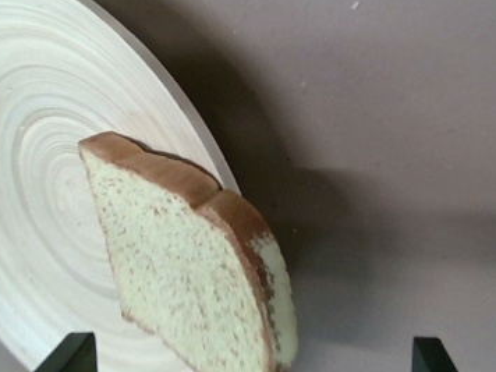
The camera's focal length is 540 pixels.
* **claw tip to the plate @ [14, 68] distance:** 23.6 cm
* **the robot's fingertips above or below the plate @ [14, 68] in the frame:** below
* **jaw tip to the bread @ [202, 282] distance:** 8.1 cm
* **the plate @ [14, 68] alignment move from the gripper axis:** left 15.0 cm, up 9.0 cm
